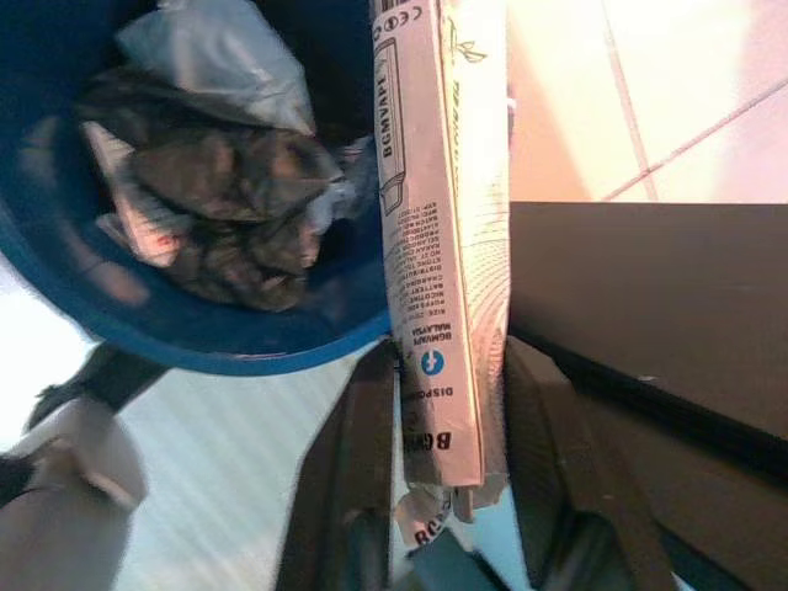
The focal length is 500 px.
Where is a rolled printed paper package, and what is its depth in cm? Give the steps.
Pixel: (440, 233)
Opposite edges: (385, 274), (510, 270)
Apparent size = √((510 - 385)² + (274 - 270)²) = 125 px
Real size ≈ 2.4 cm
Distance from the camera = focal length × real size / apparent size = 500 × 2.4 / 125 = 9.6 cm
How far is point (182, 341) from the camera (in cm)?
30.8
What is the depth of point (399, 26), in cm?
9.5
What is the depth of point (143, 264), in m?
0.374
